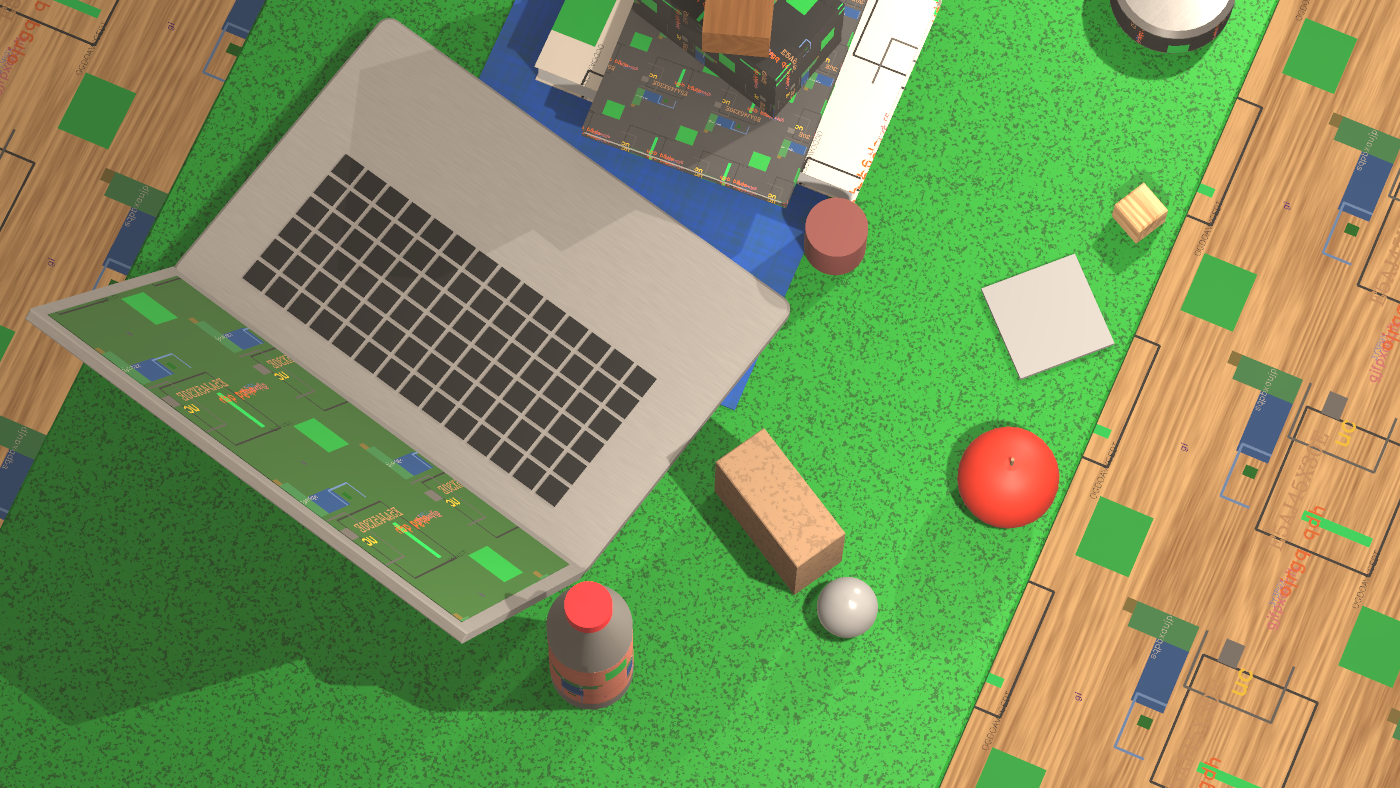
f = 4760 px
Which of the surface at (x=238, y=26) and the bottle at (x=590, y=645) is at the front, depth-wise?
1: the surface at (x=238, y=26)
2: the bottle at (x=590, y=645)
2

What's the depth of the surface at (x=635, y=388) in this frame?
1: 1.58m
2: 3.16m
2

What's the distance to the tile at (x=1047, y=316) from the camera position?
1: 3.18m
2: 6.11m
1

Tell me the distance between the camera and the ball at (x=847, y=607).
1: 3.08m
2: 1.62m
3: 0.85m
1

